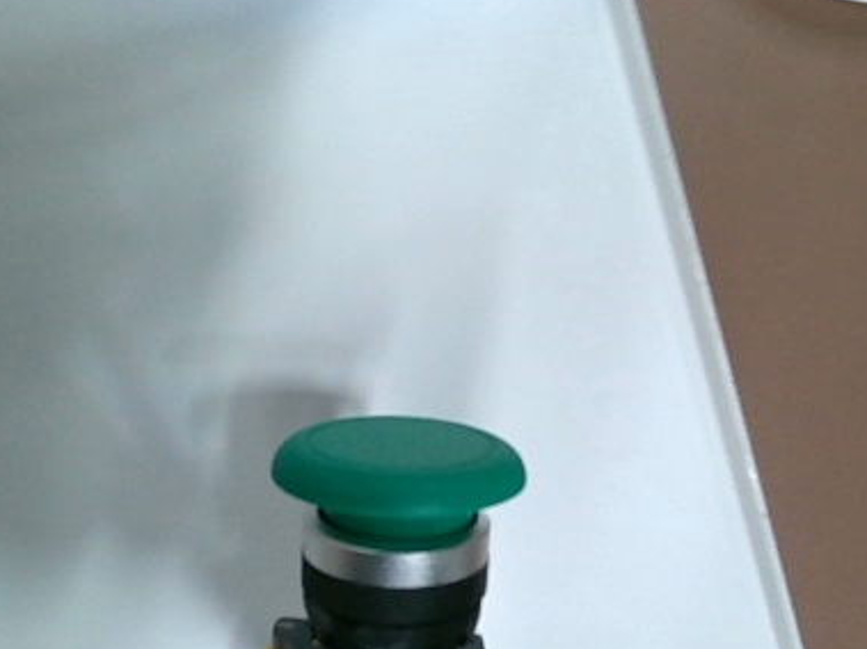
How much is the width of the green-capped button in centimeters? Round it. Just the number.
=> 4
